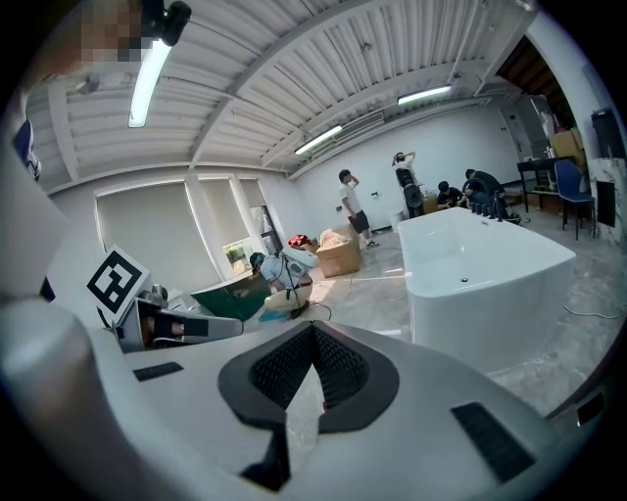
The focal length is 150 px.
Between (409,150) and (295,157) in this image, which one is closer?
(409,150)

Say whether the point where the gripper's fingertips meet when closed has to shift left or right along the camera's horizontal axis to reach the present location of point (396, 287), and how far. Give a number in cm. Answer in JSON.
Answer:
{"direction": "right", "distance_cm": 89.8}

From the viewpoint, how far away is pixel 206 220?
2.278 metres

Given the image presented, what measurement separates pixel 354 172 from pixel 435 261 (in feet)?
11.285

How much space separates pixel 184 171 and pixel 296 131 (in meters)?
2.328

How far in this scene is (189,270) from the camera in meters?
1.979

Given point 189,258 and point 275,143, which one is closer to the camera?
point 189,258

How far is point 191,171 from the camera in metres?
2.070

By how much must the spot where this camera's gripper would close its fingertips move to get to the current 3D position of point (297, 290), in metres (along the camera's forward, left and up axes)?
(1.395, 0.134, -0.364)

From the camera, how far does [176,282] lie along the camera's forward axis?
1772mm

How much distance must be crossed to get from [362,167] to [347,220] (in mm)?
1601

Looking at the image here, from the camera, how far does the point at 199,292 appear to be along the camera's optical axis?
1.526 meters

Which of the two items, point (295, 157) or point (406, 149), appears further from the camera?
point (295, 157)

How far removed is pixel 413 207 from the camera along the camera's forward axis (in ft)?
8.387

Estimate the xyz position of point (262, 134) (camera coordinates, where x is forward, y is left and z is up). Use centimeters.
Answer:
(238.5, 96.1, 228.5)

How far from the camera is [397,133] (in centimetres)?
284.3

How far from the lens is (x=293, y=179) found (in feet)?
15.463

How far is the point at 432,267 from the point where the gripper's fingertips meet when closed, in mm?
1631

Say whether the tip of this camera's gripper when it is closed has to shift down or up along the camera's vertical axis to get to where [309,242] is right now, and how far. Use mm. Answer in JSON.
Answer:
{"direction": "up", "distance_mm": 227}

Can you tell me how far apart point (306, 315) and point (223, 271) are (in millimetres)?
1756

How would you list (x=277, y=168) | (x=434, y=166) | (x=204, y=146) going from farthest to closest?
(x=277, y=168)
(x=434, y=166)
(x=204, y=146)

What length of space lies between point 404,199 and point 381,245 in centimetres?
115.9

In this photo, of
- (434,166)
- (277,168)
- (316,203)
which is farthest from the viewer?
(316,203)

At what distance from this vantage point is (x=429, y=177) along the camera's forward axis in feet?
9.319

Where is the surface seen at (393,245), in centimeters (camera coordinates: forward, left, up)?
(259.0, -157.0, 9.8)

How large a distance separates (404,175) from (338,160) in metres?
2.114

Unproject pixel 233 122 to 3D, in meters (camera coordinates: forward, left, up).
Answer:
(1.754, 1.236, 2.047)
